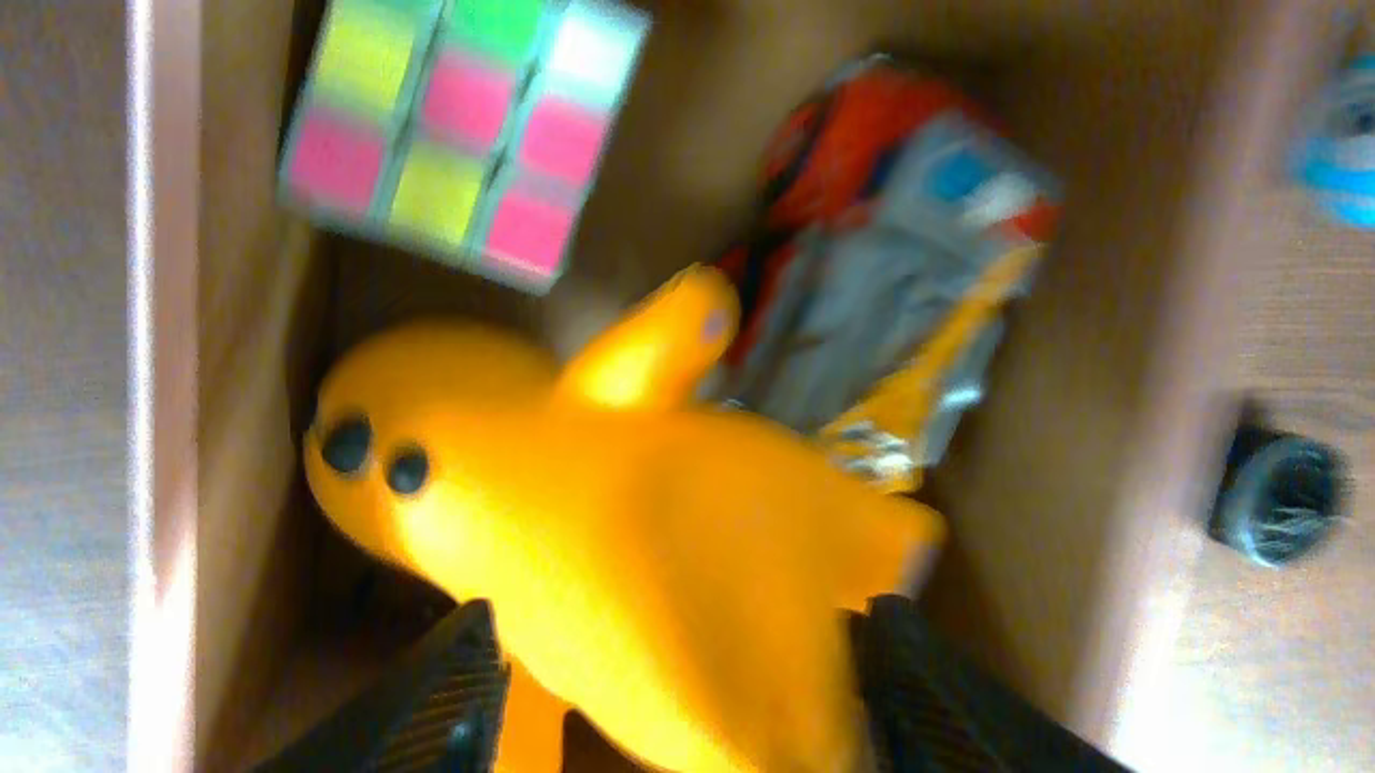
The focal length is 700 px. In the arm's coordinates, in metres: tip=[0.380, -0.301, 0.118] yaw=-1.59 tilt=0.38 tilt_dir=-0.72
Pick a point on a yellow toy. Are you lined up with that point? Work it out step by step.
Yellow toy: pixel (667, 540)
Going straight down, the gripper lands at: (647, 557)
Offset right in the image ≈ 0.004 m
Offset up in the image ≈ 0.002 m
Image right, in the arm's axes = (cos(yaw), sin(yaw)) = (cos(-1.59), sin(-1.59)) = (-0.019, -1.000)
Image up, in the arm's axes = (-sin(yaw), cos(yaw)) = (1.000, -0.019)
Move = offset right × image right + offset up × image up = 0.004 × (-0.019, -1.000) + 0.002 × (1.000, -0.019) = (0.002, -0.004) m
Goal = tip + move = (0.380, -0.301) + (0.002, -0.004) = (0.382, -0.305) m
Length of the move = √(0.002² + (-0.004)²) = 0.004 m
Lined up (within 0.02 m)? 0.004 < 0.02, so yes
